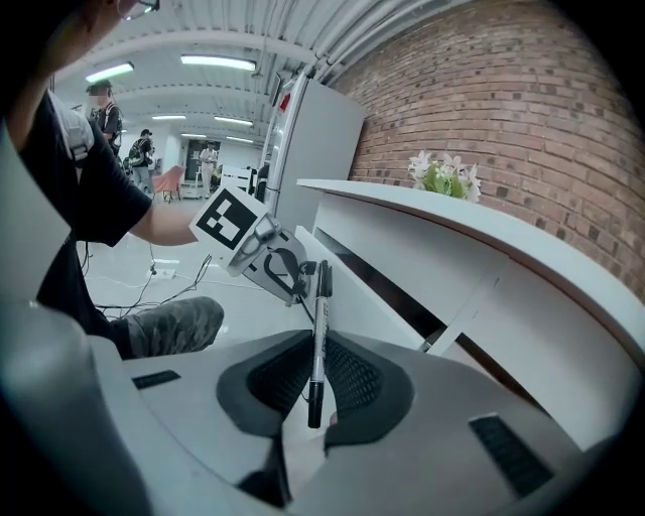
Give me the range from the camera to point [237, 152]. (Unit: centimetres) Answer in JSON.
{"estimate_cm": 435.2}
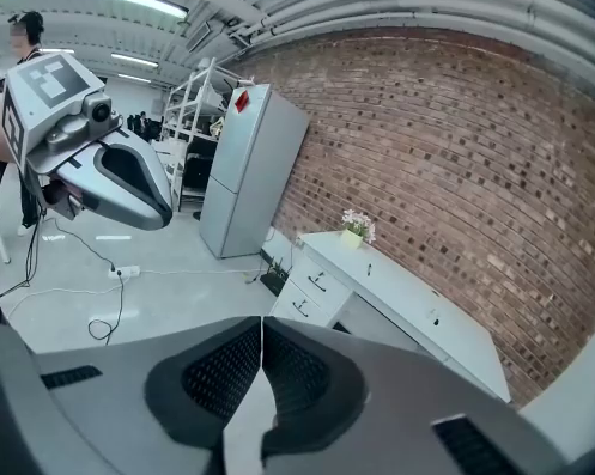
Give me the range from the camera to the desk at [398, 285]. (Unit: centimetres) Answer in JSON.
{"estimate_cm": 86.3}
